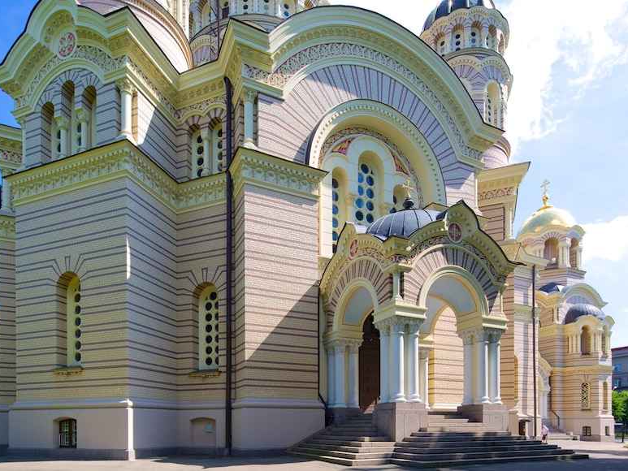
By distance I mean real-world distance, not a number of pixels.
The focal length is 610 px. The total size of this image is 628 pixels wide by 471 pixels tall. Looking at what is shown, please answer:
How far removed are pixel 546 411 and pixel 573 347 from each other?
4635 mm

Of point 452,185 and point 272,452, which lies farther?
point 452,185

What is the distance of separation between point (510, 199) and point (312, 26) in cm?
1295

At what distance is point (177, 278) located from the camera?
1889 centimetres

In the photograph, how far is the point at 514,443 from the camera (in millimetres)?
16442

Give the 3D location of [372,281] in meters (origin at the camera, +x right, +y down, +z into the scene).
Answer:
(1.62, 1.27, 16.93)

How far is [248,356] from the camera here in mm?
16790

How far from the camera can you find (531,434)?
28351 millimetres

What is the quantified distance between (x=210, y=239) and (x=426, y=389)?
29.7 ft

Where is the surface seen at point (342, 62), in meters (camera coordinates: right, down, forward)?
(0.97, -5.91, 20.84)

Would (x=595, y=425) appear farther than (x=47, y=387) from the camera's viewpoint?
Yes

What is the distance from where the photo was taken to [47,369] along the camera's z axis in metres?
17.0

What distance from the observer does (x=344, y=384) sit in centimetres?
1851

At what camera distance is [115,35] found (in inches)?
689

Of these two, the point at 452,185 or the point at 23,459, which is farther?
the point at 452,185

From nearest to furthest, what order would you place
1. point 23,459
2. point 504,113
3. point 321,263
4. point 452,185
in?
point 23,459
point 321,263
point 452,185
point 504,113

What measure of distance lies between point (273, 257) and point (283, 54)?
6556 mm

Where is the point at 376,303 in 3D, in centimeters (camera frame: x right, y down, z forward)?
(170, 184, 1664)

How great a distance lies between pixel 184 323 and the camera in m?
18.6

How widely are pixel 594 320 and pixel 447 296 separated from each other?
85.7 ft

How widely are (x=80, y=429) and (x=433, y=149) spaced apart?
15.2 m

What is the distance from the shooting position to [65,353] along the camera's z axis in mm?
17276

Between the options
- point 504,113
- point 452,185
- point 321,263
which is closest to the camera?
point 321,263
